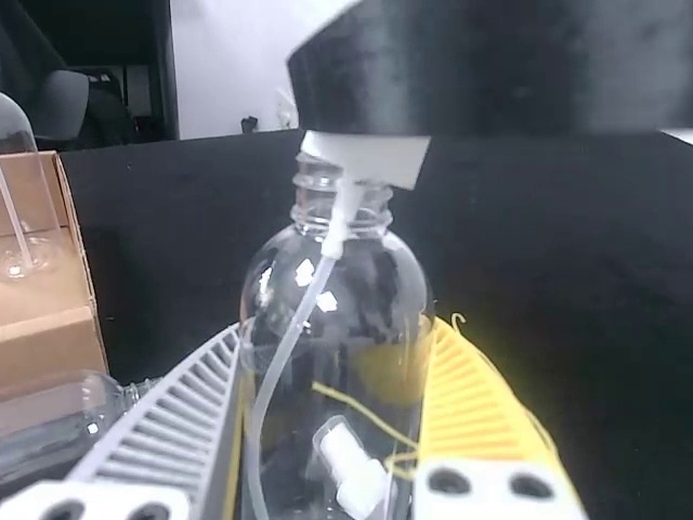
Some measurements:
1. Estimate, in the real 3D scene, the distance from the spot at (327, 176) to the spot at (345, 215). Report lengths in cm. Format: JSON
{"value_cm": 0.8}
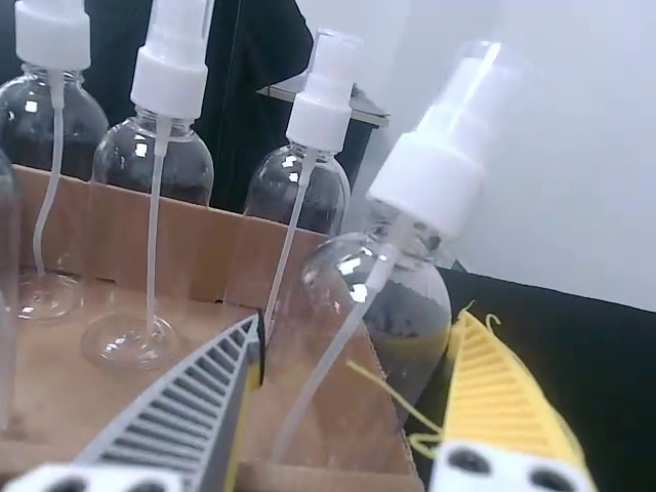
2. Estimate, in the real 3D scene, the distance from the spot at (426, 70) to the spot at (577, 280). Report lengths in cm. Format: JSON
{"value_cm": 75.7}
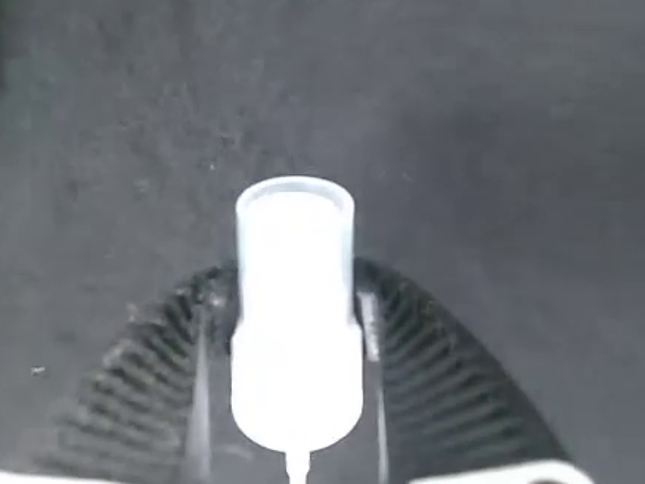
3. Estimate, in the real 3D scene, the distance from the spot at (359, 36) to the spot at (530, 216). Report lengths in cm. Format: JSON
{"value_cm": 5.9}
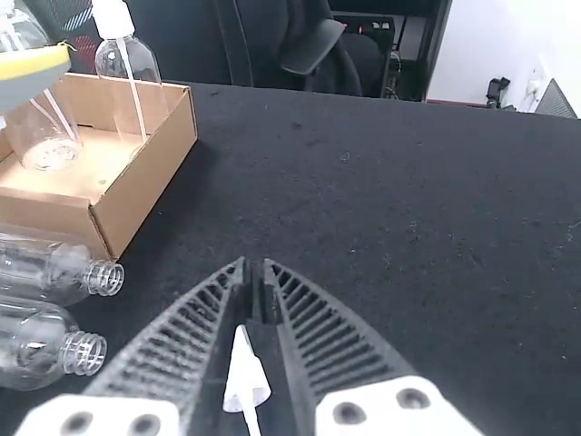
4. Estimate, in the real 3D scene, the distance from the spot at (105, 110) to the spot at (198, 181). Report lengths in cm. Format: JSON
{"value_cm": 10.5}
